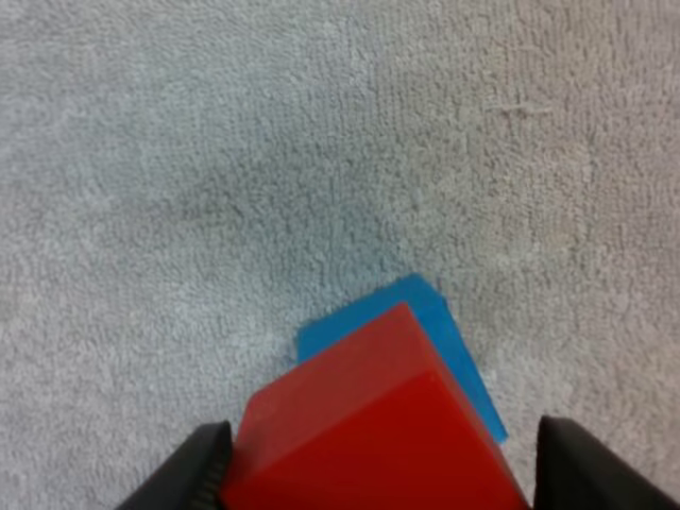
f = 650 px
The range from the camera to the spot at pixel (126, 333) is 17.9 cm.
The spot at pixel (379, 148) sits 17.5 cm from the camera.
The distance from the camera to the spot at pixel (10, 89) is 16.4 cm.
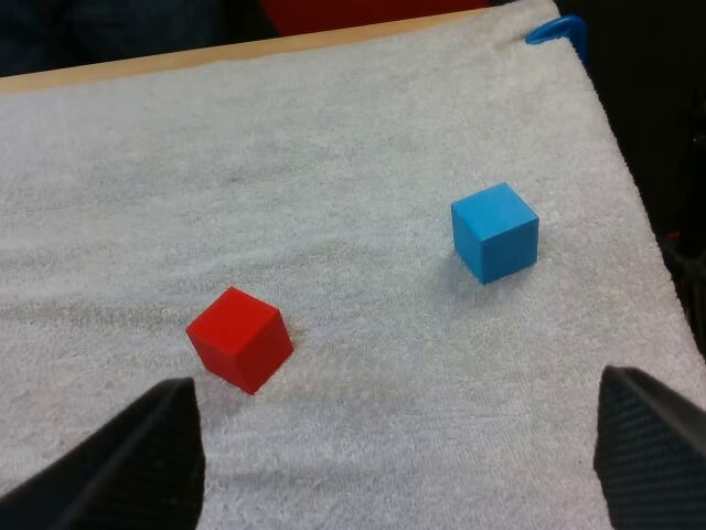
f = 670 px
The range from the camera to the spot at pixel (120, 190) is 53.0 cm.
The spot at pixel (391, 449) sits 33.8 cm from the camera.
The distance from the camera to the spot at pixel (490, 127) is 50.9 cm.
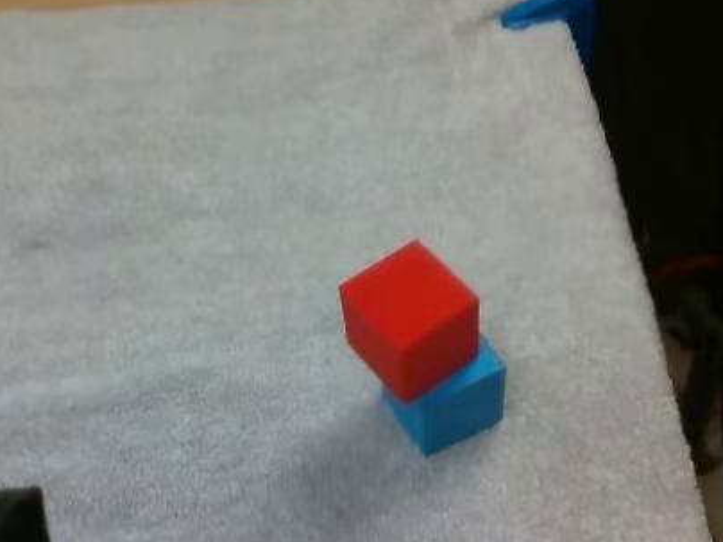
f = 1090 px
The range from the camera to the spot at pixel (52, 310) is 49.8 cm.
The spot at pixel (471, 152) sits 54.9 cm from the camera.
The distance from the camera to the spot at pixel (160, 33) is 61.9 cm.
